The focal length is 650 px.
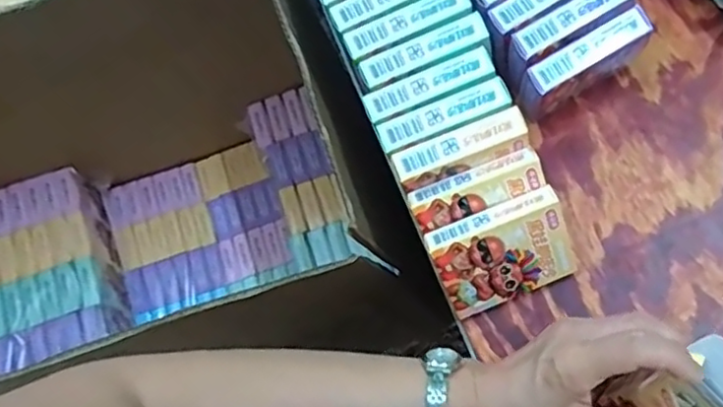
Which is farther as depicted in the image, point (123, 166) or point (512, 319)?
point (123, 166)

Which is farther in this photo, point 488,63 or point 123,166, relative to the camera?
point 123,166

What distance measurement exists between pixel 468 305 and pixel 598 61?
0.629 feet

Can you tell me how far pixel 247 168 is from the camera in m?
1.024

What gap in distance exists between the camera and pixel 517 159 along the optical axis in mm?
430

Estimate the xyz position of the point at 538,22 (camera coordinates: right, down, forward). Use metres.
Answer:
(0.124, -0.126, 0.443)

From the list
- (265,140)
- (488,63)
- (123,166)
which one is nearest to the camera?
(488,63)

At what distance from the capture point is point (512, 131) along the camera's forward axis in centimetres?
42.5

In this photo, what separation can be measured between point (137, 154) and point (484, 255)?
2.313 feet

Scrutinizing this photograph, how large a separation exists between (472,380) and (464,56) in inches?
8.62

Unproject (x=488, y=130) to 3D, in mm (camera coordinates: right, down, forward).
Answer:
(86, -49, 430)

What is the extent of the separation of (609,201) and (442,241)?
13.9 cm

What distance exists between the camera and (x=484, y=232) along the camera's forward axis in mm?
415

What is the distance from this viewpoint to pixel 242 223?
100.3cm

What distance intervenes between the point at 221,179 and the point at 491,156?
0.669m

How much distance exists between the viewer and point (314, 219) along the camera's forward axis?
0.874 metres

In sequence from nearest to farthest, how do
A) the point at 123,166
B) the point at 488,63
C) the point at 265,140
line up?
the point at 488,63 < the point at 265,140 < the point at 123,166

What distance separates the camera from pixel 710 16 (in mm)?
483

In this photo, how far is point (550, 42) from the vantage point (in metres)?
0.438

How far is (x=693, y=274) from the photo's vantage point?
43.1 centimetres

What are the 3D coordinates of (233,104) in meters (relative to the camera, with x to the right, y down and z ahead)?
(-0.159, -0.127, 0.912)

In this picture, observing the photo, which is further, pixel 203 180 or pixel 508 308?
pixel 203 180

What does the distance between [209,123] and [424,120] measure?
0.562 metres
